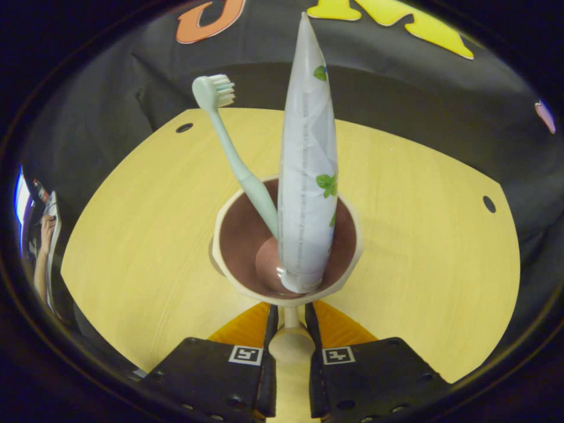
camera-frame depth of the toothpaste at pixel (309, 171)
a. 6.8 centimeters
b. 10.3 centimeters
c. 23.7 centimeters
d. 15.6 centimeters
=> a
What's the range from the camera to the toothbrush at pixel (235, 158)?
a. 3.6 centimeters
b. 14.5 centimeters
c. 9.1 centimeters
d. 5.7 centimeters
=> c
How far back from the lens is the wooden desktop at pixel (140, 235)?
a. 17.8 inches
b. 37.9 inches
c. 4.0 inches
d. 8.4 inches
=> d
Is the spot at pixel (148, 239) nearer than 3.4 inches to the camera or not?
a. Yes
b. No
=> b
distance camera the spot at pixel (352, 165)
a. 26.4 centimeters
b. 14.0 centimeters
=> a
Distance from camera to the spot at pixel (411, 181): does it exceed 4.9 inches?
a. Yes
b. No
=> a
